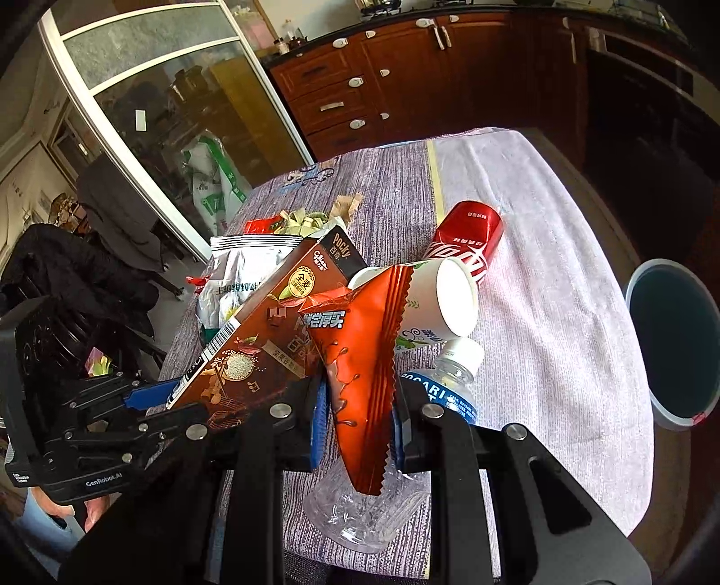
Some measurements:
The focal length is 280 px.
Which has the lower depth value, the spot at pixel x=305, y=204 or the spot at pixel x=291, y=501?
The spot at pixel x=291, y=501
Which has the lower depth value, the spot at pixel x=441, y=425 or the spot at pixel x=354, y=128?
The spot at pixel x=441, y=425
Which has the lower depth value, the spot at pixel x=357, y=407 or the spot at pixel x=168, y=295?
The spot at pixel x=357, y=407
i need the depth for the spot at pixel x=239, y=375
17.3 centimeters
